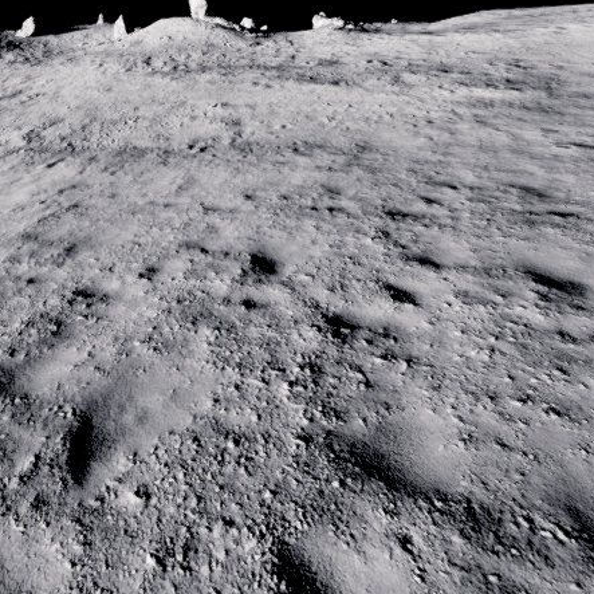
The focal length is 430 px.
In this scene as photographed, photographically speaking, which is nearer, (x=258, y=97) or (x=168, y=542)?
(x=168, y=542)

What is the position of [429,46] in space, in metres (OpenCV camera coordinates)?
(9.24, -17.37, 32.48)

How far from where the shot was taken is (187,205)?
10408 millimetres

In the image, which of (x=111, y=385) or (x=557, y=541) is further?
(x=111, y=385)

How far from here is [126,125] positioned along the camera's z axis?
20944 mm

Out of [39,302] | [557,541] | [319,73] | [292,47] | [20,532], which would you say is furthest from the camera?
[292,47]

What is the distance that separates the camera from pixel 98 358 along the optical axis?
4866 mm

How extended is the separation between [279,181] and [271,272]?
5.40 metres

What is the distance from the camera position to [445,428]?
11.7 ft

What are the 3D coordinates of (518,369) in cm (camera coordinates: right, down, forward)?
(215, 73, 424)

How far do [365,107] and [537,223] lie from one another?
13.3 metres

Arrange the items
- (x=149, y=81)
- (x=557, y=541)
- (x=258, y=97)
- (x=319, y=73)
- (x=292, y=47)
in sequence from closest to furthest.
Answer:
1. (x=557, y=541)
2. (x=258, y=97)
3. (x=319, y=73)
4. (x=149, y=81)
5. (x=292, y=47)

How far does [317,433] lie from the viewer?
3585 millimetres

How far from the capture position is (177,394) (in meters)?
4.17

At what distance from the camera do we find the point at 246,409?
392cm

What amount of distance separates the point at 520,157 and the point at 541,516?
35.5 ft

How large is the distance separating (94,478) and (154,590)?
3.84 ft

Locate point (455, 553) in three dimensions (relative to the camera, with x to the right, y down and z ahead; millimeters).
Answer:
(986, 1605, 2576)

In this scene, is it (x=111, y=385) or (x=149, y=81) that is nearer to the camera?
(x=111, y=385)

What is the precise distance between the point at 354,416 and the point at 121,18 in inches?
2817

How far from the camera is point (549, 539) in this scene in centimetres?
263

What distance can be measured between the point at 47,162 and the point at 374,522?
59.6ft

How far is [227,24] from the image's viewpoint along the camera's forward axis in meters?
47.2
